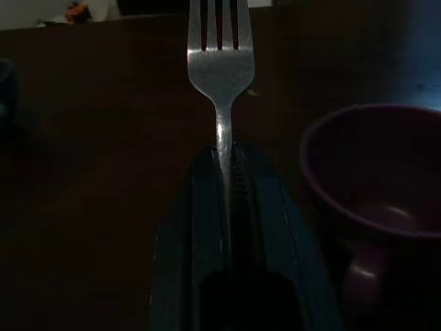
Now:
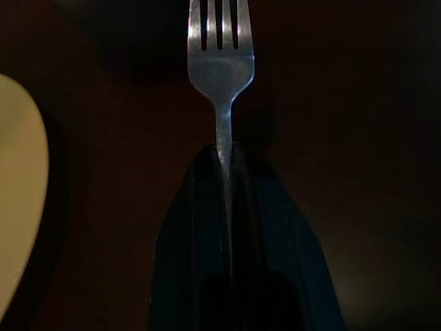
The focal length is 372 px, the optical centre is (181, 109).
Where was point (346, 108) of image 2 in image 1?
[41, 172]
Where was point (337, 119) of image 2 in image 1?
[34, 176]
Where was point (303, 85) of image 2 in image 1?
[30, 161]
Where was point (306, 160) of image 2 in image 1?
[10, 191]
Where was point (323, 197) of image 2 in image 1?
[7, 205]
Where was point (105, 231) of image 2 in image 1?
out of view
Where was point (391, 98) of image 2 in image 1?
[61, 169]
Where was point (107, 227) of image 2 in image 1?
out of view
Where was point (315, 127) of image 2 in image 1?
[23, 178]
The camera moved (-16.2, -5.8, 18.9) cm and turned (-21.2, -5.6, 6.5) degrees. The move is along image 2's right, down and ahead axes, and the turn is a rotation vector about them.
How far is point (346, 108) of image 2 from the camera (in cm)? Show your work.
Match in image 1: (41, 172)
Lens distortion: small
Without the rotation = (41, 172) rotated by (21.2, 5.6, -6.5) degrees = (81, 46)
Parallax in x = 81 - 346 = -265 px
Pixels from centre = 81 - 181 = -100 px
Depth = (focal length * move right - pixels from centre * move ahead) / parallax = (372 * (-16.2) - (-100) * 18.9) / (-265) = (-6026.4 - (-1890)) / (-265) = -4136.4 / (-265) = 15.6 cm
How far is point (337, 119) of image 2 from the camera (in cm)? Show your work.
Match in image 1: (34, 176)
Lens distortion: small
Without the rotation = (34, 176) rotated by (21.2, 5.6, -6.5) degrees = (76, 51)
Parallax in x = 76 - 337 = -261 px
Pixels from centre = 76 - 181 = -105 px
Depth = (focal length * move right - pixels from centre * move ahead) / parallax = (372 * (-16.2) - (-105) * 18.9) / (-261) = (-6026.4 - (-1984.5)) / (-261) = -4041.9 / (-261) = 15.5 cm
